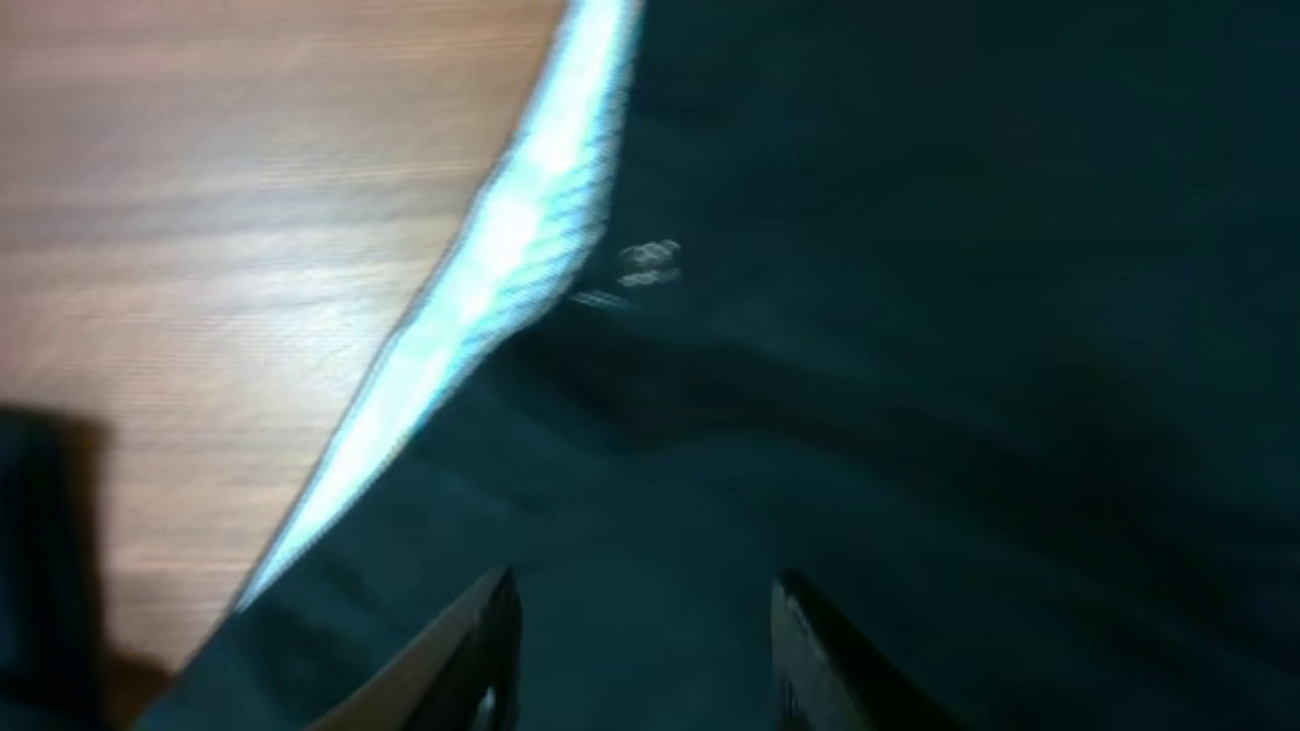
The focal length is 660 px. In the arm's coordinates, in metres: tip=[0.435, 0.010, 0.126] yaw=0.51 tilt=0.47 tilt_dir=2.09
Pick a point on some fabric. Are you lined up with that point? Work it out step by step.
Fabric: at (904, 368)
Spot straight below the gripper: (648, 470)
Offset right in the picture ≈ 0.089 m
Offset up in the picture ≈ 0.036 m
Picture right, in the arm's axes = (cos(yaw), sin(yaw)) = (cos(0.51), sin(0.51)) = (0.873, 0.488)
Picture up, in the arm's axes = (-sin(yaw), cos(yaw)) = (-0.488, 0.873)
Move = offset right · picture right + offset up · picture up = 0.089 · (0.873, 0.488) + 0.036 · (-0.488, 0.873) = (0.060, 0.075) m
Goal = tip + move = (0.435, 0.010) + (0.060, 0.075) = (0.495, 0.085) m
Distance to move = √(0.060² + 0.075²) = 0.096 m
Lined up (within 0.02 m)? 0.096 ≥ 0.02, so no
